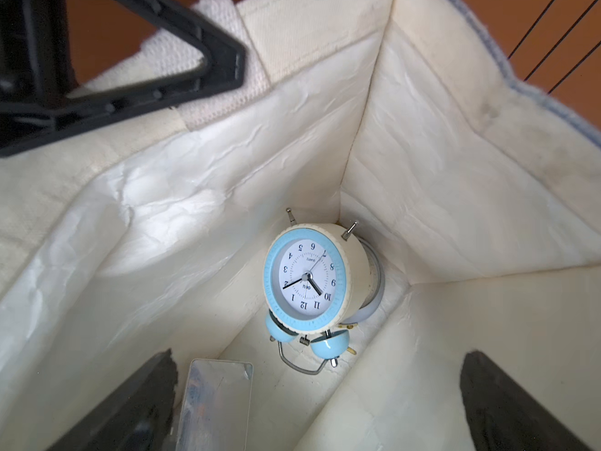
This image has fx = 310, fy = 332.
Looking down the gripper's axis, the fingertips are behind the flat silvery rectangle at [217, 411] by 9.8 cm.
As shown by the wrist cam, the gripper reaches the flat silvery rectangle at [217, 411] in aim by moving down.
